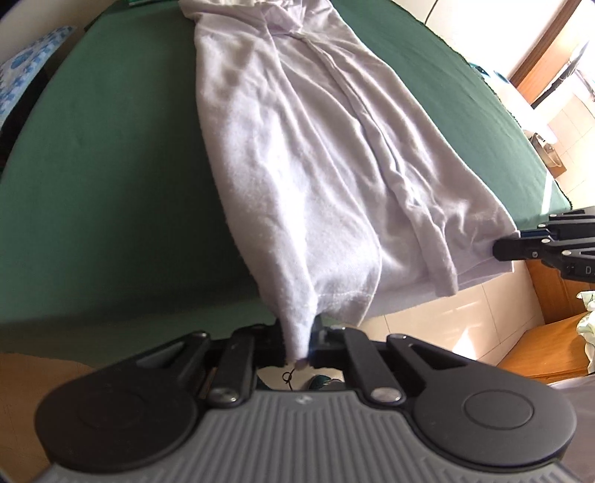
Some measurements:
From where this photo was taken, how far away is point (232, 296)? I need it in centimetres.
Approximately 17 cm.
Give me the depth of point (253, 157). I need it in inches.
Approximately 7 in.
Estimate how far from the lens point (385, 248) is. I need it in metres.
Approximately 0.19 m.
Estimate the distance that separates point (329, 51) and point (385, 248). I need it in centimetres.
Approximately 27 cm.
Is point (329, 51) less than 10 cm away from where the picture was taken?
No.
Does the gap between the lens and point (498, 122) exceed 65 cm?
No.
